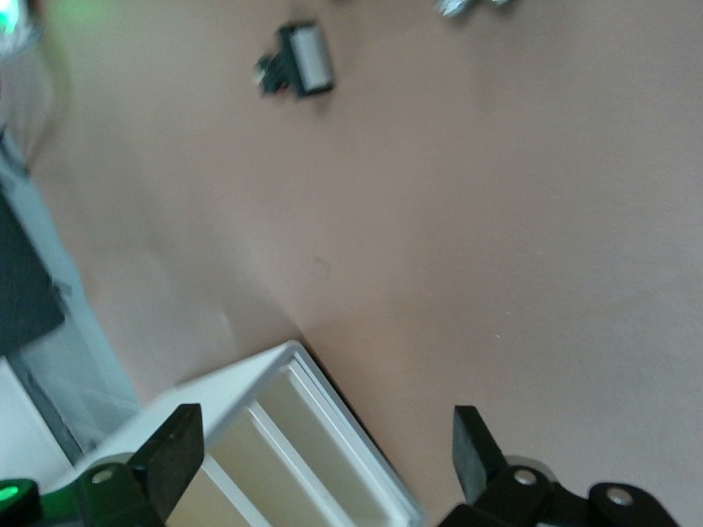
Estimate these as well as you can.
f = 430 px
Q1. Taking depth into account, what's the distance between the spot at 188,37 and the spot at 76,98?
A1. roughly 20.9 centimeters

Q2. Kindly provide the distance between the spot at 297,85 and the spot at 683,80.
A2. I'd say 23.6 centimeters.

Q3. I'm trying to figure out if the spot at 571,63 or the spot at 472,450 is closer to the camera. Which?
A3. Going with the spot at 472,450.

